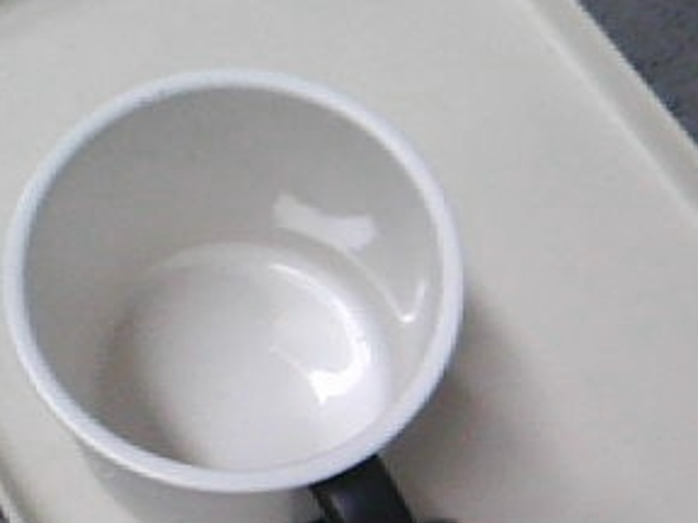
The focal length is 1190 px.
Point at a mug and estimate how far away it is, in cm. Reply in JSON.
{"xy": [236, 265], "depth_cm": 33.5}
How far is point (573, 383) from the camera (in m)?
0.34
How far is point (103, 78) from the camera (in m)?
0.36
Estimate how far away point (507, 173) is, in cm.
36.1
